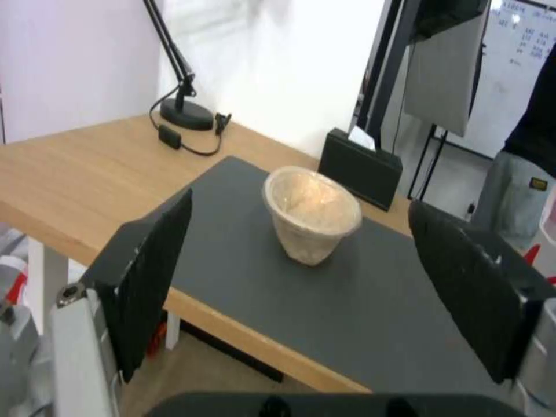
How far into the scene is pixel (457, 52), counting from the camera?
About 1.607 meters.
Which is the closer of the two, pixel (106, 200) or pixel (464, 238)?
Pixel (464, 238).
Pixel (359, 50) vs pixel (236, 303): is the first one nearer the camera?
No.
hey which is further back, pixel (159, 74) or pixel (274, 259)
Pixel (159, 74).
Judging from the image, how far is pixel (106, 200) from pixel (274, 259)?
About 0.260 meters.
